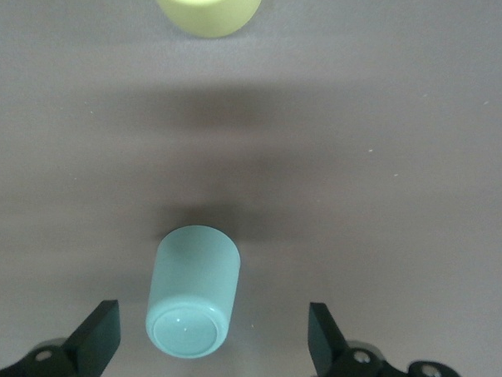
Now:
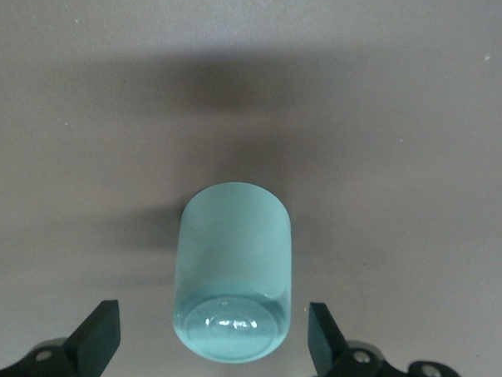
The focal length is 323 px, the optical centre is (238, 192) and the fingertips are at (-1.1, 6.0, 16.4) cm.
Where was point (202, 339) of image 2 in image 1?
[166, 339]
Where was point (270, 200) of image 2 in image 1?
[224, 239]
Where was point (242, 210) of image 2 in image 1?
[202, 247]
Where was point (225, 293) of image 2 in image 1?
[184, 306]
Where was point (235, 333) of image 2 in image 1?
[190, 334]
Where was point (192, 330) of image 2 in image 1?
[159, 332]
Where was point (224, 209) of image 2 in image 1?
[190, 245]
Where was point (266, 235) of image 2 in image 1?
[218, 265]
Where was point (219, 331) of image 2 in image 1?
[178, 333]
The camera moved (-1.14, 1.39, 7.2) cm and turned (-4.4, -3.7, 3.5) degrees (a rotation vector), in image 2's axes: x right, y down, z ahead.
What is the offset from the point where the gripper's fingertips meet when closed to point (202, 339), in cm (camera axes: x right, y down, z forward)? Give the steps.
Match in image 1: (166, 339)
Lens distortion: small
Corrected for the turn = (166, 339) rotated by (4.4, 3.7, -3.5) degrees = (197, 312)
Disparity in y = 312 - 339 = -27 px
Pixels from centre = 312 - 192 = 120 px
Depth = (focal length * move down - pixels from centre * move ahead) / disparity = (323 * 1.39 - 120 * 7.2) / (-27) = (448.97 - 864) / (-27) = -415.03 / (-27) = 15.4 cm
Right of the camera = (x - centre x) * depth / focal length = (202 - 238) * 15.4 / 323 = -1.7 cm
Down from the camera = (y - centre y) * depth / focal length = (339 - 192) * 15.4 / 323 = 7.0 cm
Offset = (right, down, depth) - fingertips = (-1.7, 7.0, 15.4) - (-1.1, 6.0, 16.4) = (-0.6, 1.0, -1.0) cm
If I closed now, would that point be between the fingertips? yes
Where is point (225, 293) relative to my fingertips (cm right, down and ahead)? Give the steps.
Match in image 1: (184, 306)
Lens distortion: small, but the parallax is too slight for a reliable depth
Depth by eye ~ 14.0 cm
Right of the camera = (x - centre x) * depth / focal length = (225 - 238) * 14.0 / 323 = -0.6 cm
Down from the camera = (y - centre y) * depth / focal length = (293 - 192) * 14.0 / 323 = 4.4 cm
Offset = (right, down, depth) - fingertips = (-0.6, 4.4, 14.0) - (-1.1, 6.0, 16.4) = (0.5, -1.6, -2.4) cm
If I closed now, would that point be between the fingertips? no
